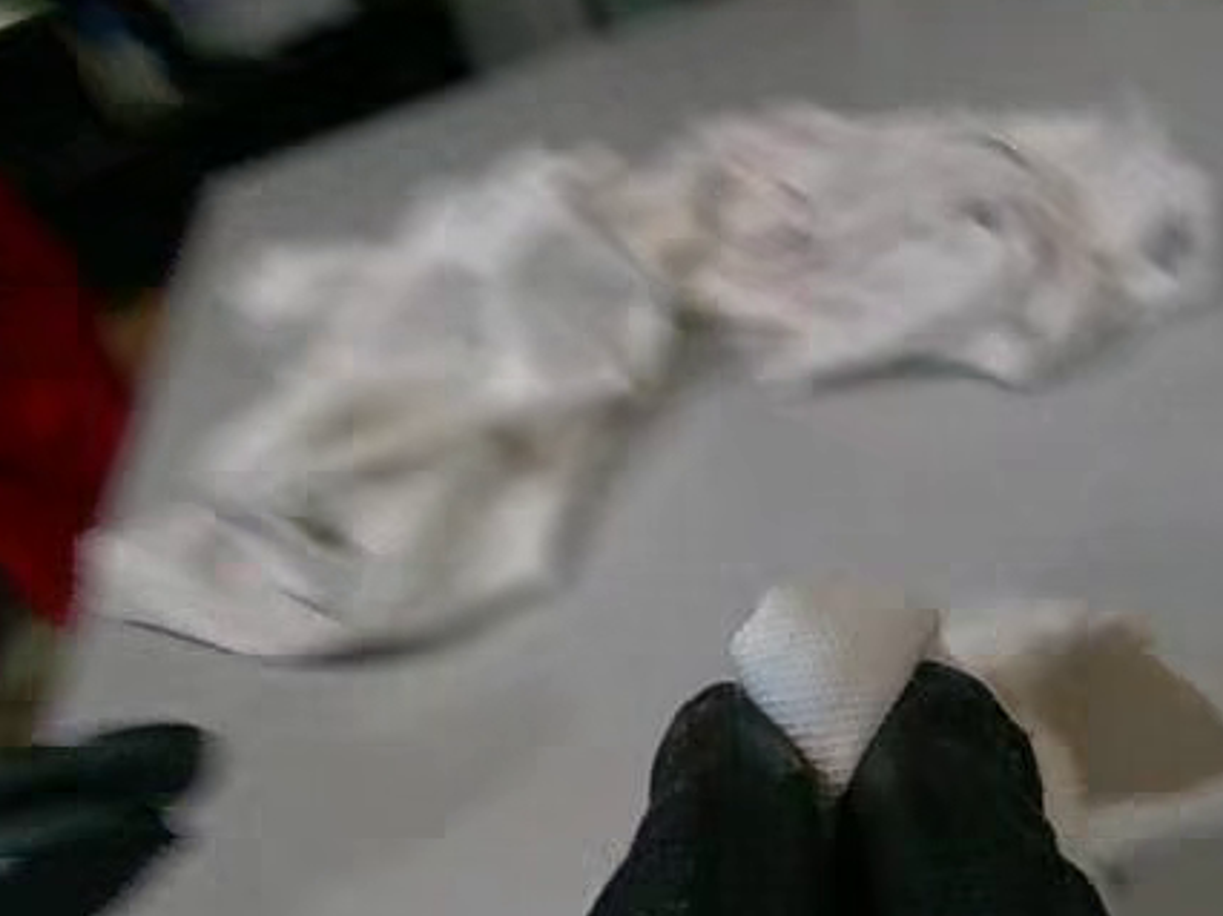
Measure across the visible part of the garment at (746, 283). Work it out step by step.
True size ≈ 51.1 cm
Opposite edges: (96, 552), (1150, 117)
Apparent size = √((1150 - 96)² + (552 - 117)²) = 1140 px
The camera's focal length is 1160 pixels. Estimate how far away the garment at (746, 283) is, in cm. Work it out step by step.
Distance from the camera = focal length · true size / apparent size = 1160 · 51.1 / 1140 = 52.0 cm
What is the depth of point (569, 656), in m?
0.393
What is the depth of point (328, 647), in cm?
42.2
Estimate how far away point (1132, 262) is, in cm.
46.4
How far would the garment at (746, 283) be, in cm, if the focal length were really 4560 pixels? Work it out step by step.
Distance from the camera = focal length · true size / apparent size = 4560 · 51.1 / 1140 = 204.4 cm
